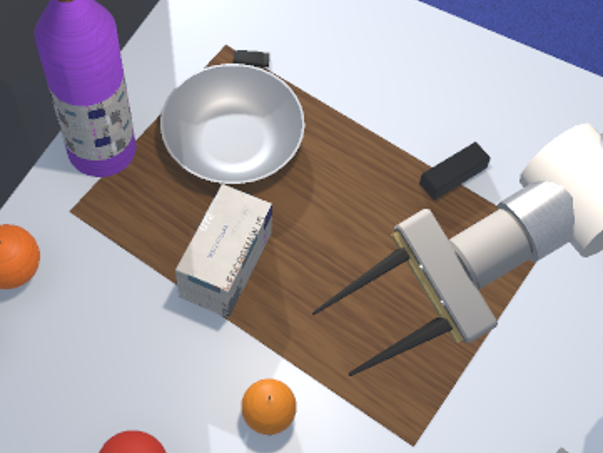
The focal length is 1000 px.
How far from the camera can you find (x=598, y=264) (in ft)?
4.066

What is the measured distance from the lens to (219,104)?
131.5 cm

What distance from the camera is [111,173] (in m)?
1.257

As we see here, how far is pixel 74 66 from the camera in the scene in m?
1.059

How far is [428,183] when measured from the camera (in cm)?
125.5

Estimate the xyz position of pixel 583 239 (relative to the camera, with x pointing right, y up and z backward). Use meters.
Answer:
(0.231, -0.011, -0.831)

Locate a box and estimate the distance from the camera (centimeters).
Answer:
(224,249), 113.6 centimeters

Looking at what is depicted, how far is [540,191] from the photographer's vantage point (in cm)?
83.8

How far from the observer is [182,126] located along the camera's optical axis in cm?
128.7

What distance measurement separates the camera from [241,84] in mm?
1315

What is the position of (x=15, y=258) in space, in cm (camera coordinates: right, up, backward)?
(-32.5, -3.6, -113.0)
